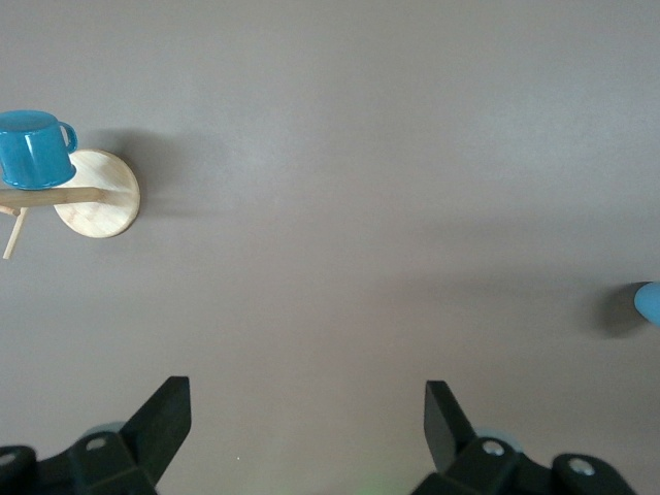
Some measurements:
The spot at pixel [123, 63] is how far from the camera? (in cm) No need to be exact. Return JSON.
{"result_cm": 56}
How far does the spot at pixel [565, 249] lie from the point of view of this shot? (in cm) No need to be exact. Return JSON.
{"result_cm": 59}
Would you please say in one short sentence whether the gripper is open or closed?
The gripper is open.
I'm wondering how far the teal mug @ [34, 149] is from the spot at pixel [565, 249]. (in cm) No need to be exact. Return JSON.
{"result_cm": 70}
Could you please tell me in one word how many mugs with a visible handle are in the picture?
One
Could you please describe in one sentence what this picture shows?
A gripper's two black fingers reach over a plain grey surface, with a blue mug hanging on a wooden stand at the left and part of a rounded light-blue object at the right edge.
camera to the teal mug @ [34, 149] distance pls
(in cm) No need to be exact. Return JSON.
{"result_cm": 44}
